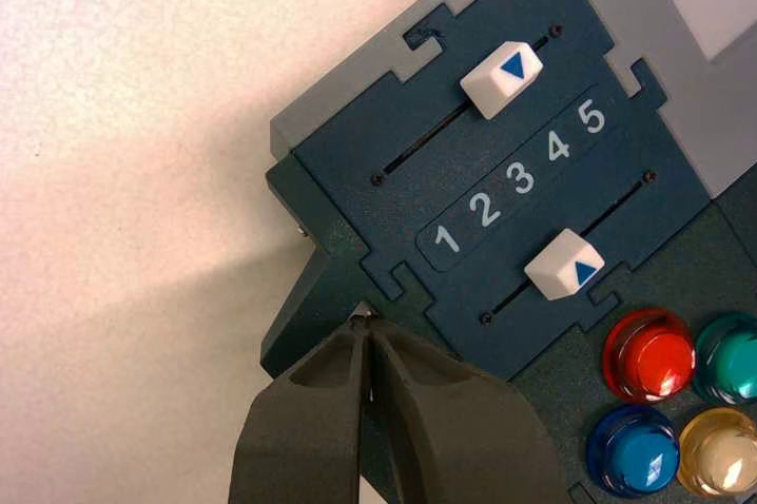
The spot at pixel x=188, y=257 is 0.0 cm above the tabletop.
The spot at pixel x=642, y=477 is 9.9 cm above the tabletop.
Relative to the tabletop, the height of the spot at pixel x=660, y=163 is 9.0 cm.
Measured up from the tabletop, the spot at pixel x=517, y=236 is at 9.0 cm.
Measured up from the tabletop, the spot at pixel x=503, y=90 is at 10.4 cm.
